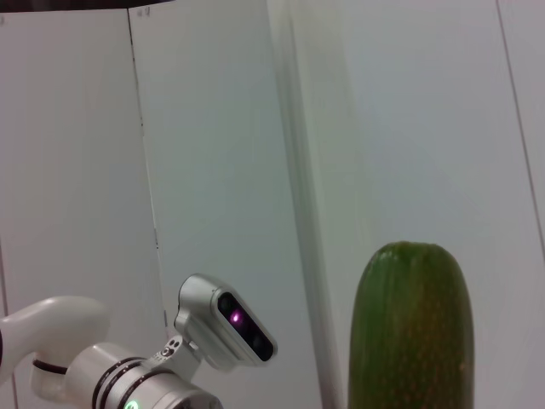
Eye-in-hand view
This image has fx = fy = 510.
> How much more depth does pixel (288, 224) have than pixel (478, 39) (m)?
0.670
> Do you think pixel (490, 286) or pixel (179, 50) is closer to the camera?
pixel (490, 286)
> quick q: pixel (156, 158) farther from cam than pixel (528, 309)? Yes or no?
yes
